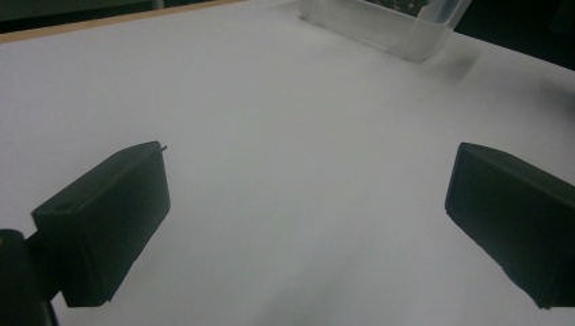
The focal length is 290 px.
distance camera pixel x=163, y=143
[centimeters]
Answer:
21.8 cm
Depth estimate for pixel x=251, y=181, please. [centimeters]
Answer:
20.3 cm
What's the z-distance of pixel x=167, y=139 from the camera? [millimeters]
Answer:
222 mm
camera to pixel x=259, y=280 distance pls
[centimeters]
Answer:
15.3 cm
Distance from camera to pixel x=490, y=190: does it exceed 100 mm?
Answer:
no
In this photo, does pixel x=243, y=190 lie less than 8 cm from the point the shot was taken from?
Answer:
no
